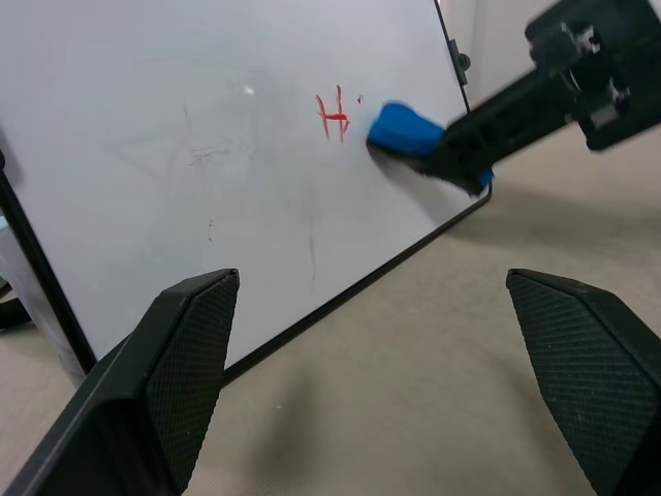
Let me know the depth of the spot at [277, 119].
18 cm
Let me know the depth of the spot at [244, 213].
16 cm
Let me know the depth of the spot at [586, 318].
7 cm
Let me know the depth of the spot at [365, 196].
21 cm
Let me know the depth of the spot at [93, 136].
13 cm
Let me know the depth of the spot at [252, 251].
16 cm
